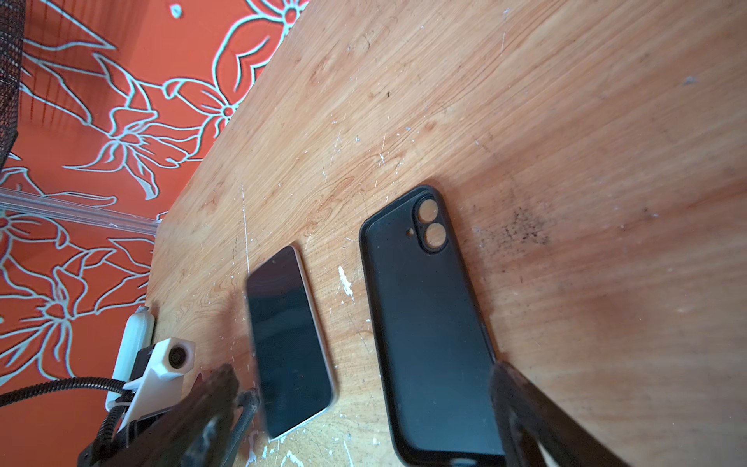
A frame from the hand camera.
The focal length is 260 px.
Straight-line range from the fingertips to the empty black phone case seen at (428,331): 0.077 m.
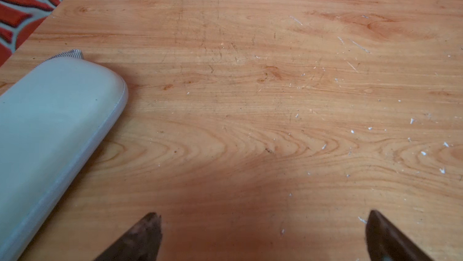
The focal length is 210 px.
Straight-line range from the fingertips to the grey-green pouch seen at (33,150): 0.144 m.
